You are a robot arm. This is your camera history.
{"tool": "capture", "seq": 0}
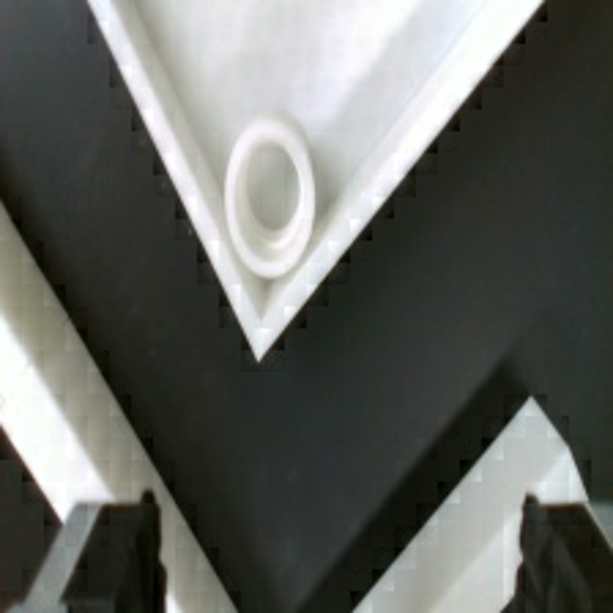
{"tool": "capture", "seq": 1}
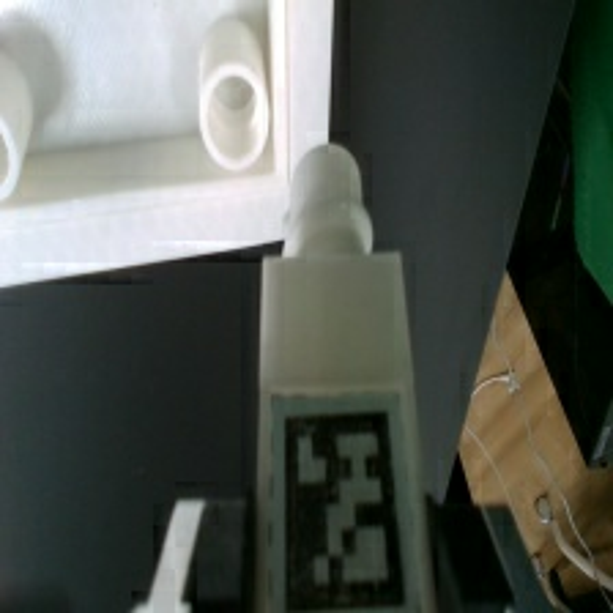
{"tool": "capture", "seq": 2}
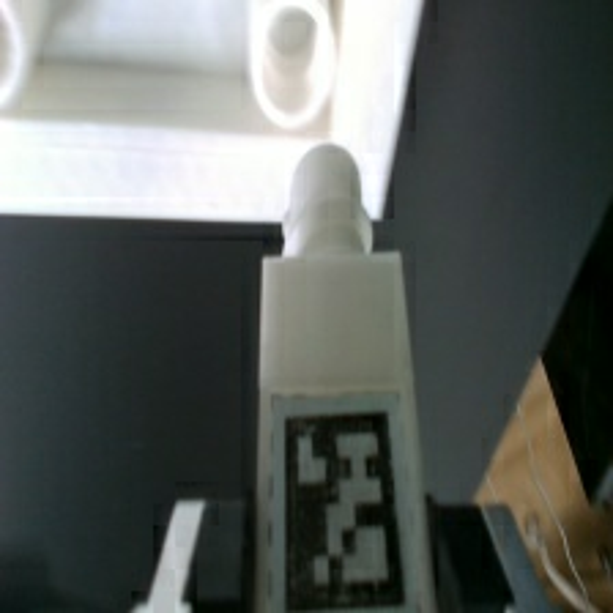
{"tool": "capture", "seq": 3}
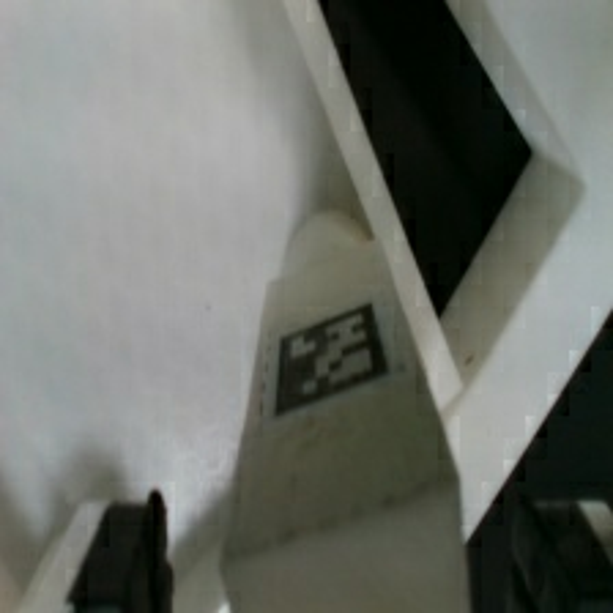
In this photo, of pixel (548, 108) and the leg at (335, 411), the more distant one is pixel (548, 108).
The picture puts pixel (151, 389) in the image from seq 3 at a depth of 14.8 cm.
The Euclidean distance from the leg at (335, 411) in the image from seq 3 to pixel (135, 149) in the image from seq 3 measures 9.4 cm.
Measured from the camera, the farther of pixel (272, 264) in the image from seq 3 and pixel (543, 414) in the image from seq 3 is pixel (272, 264) in the image from seq 3.
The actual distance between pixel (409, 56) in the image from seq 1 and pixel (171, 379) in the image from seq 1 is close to 20.0 cm.
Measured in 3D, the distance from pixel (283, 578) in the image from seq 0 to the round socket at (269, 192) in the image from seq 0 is 10.6 cm.
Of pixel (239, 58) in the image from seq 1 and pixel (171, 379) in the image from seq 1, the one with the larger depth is pixel (171, 379) in the image from seq 1.
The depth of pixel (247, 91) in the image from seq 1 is 22.6 cm.
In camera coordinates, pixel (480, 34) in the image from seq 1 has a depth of 24.2 cm.
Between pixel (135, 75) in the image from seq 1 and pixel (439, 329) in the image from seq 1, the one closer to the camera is pixel (135, 75) in the image from seq 1.
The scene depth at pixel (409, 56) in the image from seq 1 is 23.9 cm.
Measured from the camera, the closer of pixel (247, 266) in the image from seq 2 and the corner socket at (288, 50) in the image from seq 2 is the corner socket at (288, 50) in the image from seq 2.
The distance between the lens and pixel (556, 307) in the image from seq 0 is 19.6 cm.
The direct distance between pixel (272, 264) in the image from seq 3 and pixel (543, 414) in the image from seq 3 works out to 8.3 cm.
